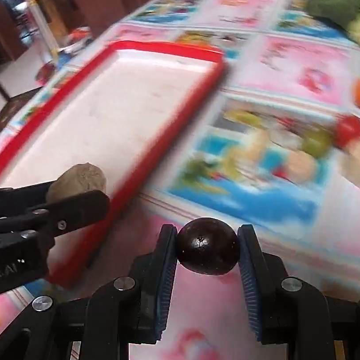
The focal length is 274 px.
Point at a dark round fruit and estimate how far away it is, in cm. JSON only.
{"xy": [206, 250], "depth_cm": 10.6}
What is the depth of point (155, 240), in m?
0.205
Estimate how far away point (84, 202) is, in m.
0.147
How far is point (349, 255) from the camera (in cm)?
16.7
